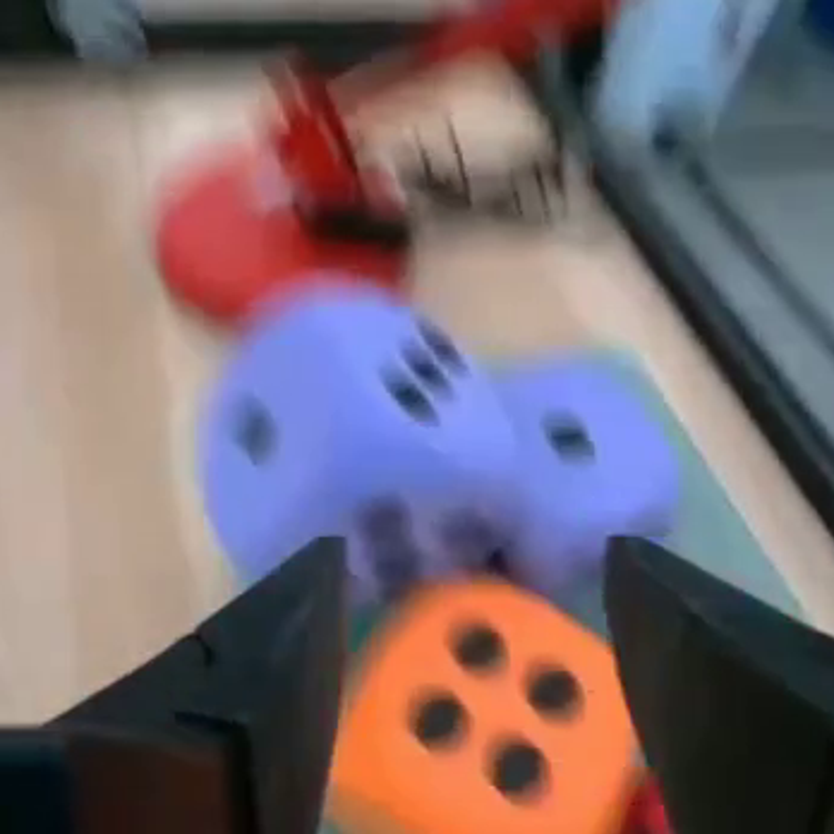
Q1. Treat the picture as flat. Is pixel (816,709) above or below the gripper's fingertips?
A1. In the picture, pixel (816,709) is below the gripper's fingertips.

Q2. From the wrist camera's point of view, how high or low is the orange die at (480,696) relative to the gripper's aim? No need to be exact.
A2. Estimate: 9 centimeters down.

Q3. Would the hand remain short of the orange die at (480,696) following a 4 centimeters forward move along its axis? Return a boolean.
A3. True

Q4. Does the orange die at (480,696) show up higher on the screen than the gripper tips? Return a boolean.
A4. False.

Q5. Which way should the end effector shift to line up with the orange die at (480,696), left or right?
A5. Confirmed: right.

